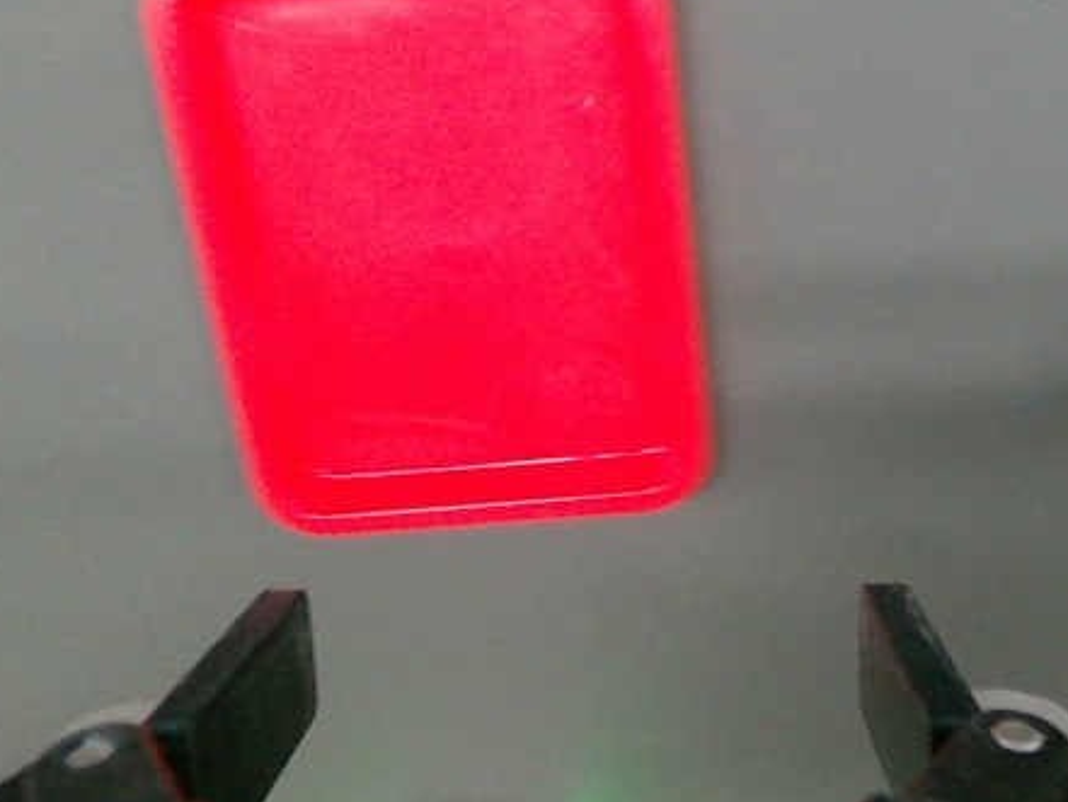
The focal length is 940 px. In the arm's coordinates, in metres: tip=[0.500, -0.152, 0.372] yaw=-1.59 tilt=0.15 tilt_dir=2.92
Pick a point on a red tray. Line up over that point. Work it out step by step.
Red tray: pixel (439, 214)
Going straight down, the gripper lands at: (651, 245)
Offset right in the picture ≈ -0.119 m
Offset up in the picture ≈ 0.019 m
Picture right, in the arm's axes = (cos(yaw), sin(yaw)) = (cos(-1.59), sin(-1.59)) = (-0.019, -1.000)
Picture up, in the arm's axes = (-sin(yaw), cos(yaw)) = (1.000, -0.019)
Move = offset right * picture right + offset up * picture up = -0.119 * (-0.019, -1.000) + 0.019 * (1.000, -0.019) = (0.021, 0.119) m
Goal = tip + move = (0.500, -0.152) + (0.021, 0.119) = (0.521, -0.033) m
Distance to move = sqrt(0.021^2 + 0.119^2) = 0.121 m
Already lined up (within 0.02 m)? 0.121 >= 0.02, so no
